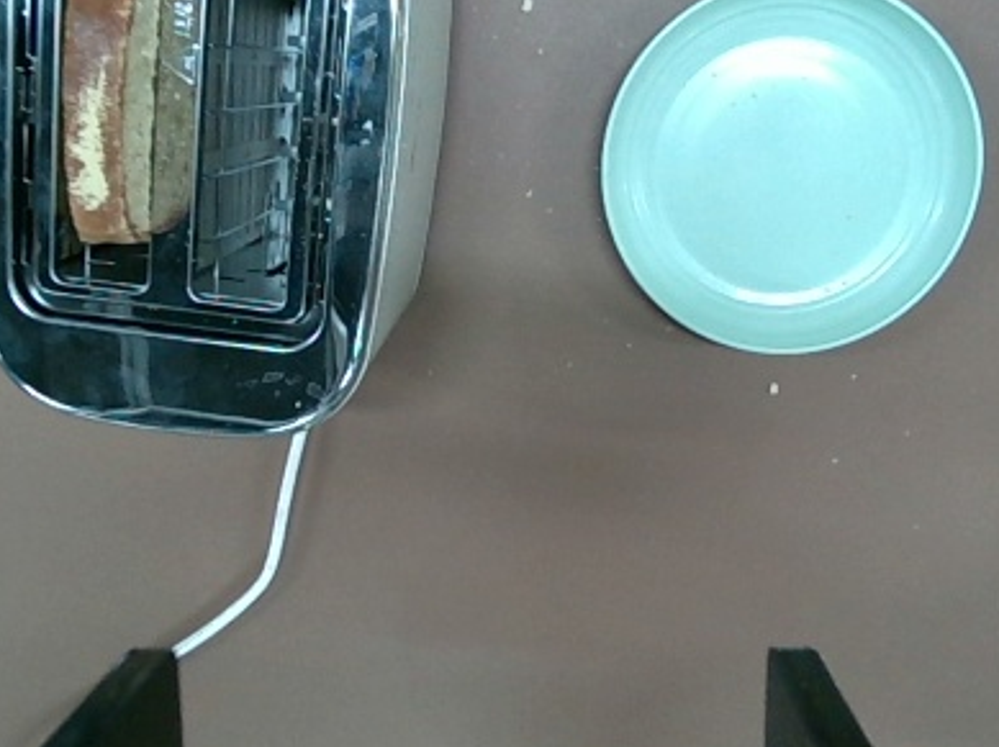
**need the TCP aimed at the plate at (792,160), camera frame up or down?**
up

**how much further forward from the gripper tips to the plate at (792,160)
Report lengths in centimeters.**
38.1 centimetres

**Before grasping the plate at (792,160), should you move the gripper right? Write 1 for yes and 0 for no.**
1

